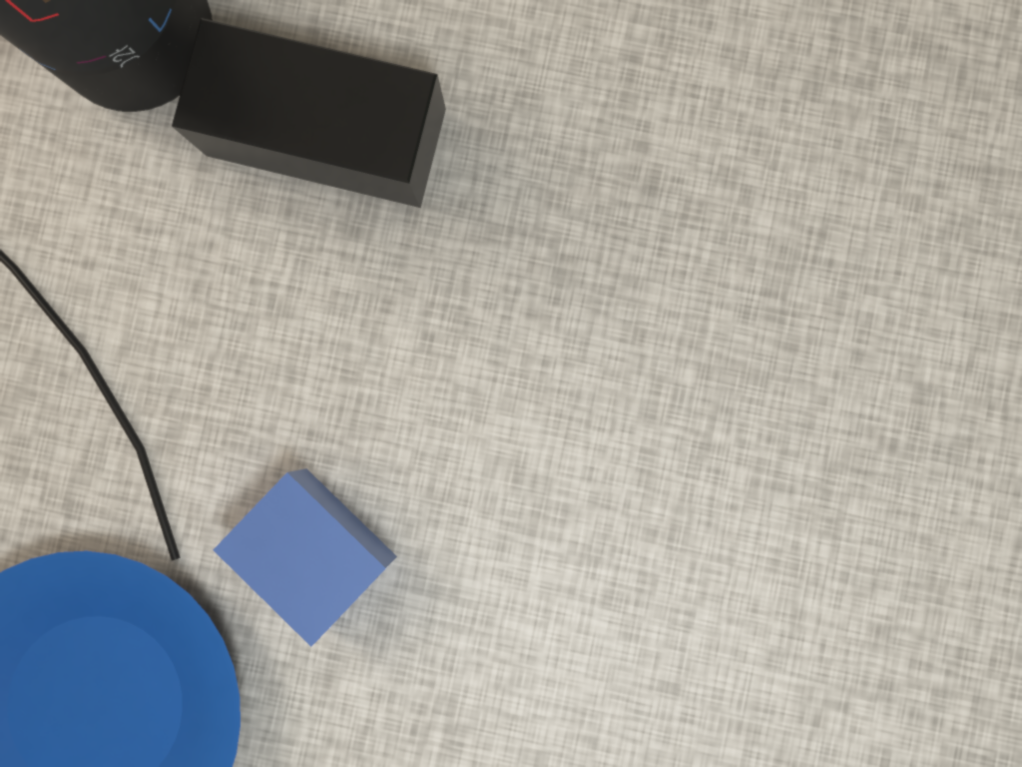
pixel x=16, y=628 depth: 36 cm
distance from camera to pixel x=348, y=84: 34 cm
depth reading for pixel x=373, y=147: 34 cm
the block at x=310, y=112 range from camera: 34 cm
